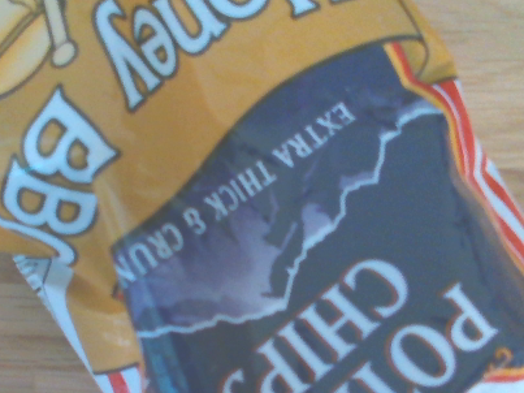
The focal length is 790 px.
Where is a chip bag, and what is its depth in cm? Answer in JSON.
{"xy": [233, 173], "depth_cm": 12.4}
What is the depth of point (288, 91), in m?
0.13
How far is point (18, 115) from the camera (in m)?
0.12
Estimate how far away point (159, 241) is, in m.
0.12
